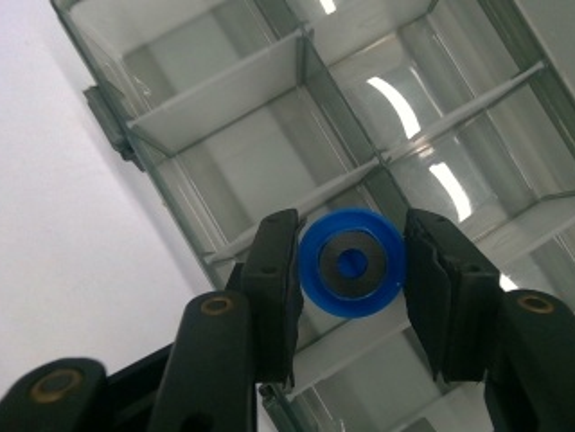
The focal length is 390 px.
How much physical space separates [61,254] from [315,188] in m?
0.106

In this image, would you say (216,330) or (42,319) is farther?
(42,319)

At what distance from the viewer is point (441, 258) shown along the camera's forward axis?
0.073 metres

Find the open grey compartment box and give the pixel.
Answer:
[207,116]

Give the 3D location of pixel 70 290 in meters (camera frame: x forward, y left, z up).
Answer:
(0.164, 0.087, -0.030)

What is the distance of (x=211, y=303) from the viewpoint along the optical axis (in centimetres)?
6.9

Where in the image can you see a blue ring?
[351, 263]

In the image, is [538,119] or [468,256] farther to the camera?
[538,119]

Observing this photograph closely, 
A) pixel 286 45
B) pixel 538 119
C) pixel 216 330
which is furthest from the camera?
pixel 538 119

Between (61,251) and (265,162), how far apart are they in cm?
8.9

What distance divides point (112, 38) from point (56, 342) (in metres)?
0.127

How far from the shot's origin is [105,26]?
0.554 feet

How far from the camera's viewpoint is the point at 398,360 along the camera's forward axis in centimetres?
15.7

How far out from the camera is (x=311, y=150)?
16.3 centimetres

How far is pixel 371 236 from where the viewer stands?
0.282 ft

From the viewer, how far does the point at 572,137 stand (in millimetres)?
126

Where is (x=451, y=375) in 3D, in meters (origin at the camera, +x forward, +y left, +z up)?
(0.071, -0.031, -0.030)

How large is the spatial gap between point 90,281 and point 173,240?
0.121ft

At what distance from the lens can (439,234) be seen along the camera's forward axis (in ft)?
0.262
